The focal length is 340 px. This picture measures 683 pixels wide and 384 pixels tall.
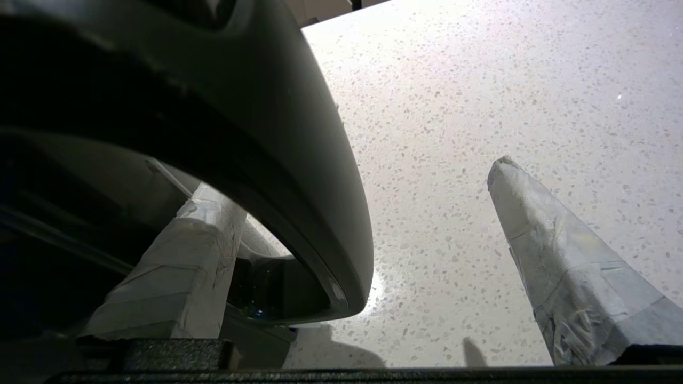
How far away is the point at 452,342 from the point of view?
0.210 m

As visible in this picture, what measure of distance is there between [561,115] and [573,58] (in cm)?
8.1

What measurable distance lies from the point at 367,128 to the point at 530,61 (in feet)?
0.582

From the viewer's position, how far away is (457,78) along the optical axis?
330 mm

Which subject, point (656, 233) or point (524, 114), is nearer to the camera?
point (656, 233)

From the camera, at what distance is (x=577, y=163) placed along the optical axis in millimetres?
268

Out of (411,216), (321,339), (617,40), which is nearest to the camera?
(321,339)

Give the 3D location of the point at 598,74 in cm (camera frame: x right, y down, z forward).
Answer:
(23.7, -11.1, 31.6)

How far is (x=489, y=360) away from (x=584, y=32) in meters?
0.342

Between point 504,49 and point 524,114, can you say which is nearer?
point 524,114

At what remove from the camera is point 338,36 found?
0.381 meters

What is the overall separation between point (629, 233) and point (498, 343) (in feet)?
0.413

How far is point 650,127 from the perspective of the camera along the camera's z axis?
0.917 ft

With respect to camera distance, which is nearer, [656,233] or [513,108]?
[656,233]

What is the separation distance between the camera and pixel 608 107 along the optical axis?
29.4 centimetres

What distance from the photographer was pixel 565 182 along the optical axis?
0.855 ft

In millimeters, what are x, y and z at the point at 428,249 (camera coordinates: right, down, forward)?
(60, 40, 243)

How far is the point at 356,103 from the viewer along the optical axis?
324 mm

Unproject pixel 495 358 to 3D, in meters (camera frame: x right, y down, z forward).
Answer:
(0.091, 0.099, 0.203)

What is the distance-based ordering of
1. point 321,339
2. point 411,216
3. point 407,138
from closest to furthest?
1. point 321,339
2. point 411,216
3. point 407,138

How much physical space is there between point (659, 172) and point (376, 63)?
25.5 centimetres

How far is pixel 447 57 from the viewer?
347 mm

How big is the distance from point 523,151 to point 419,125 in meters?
0.087
